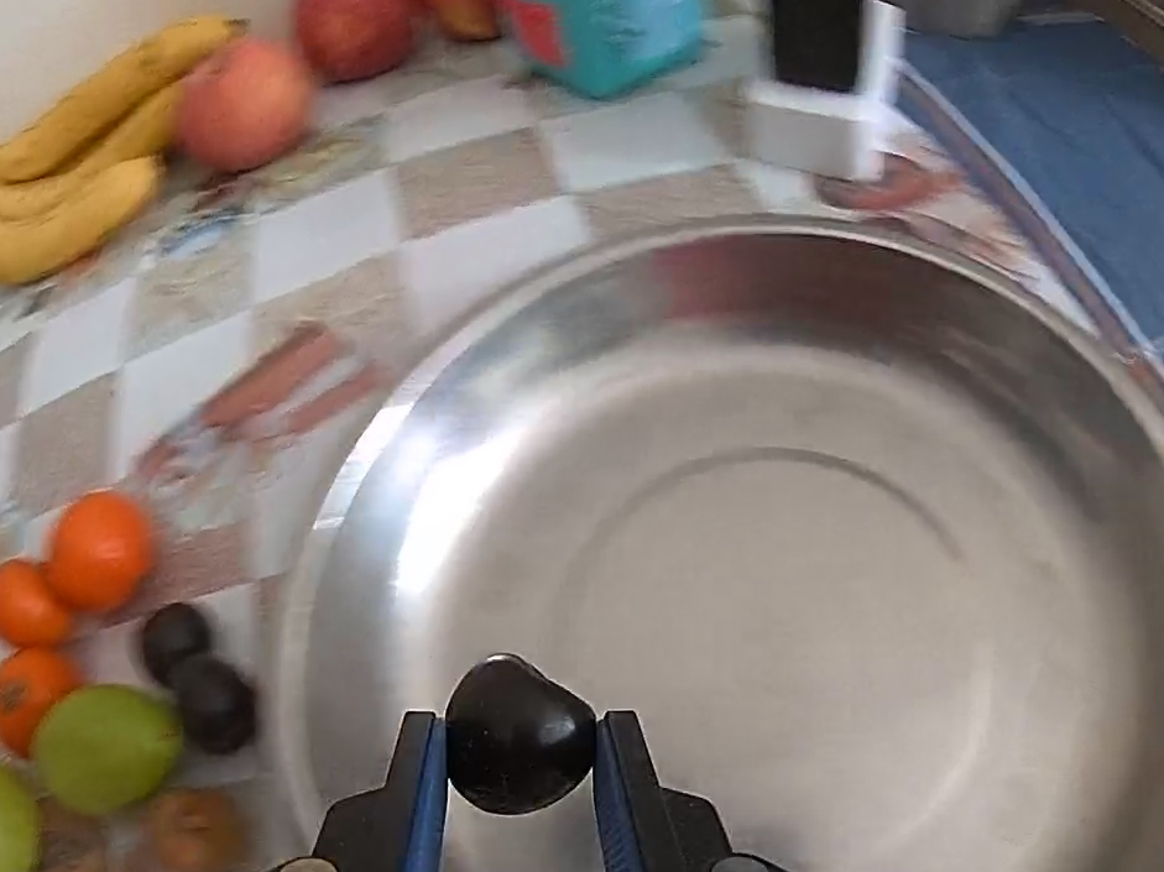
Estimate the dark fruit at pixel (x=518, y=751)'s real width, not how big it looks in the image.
About 2.6 cm
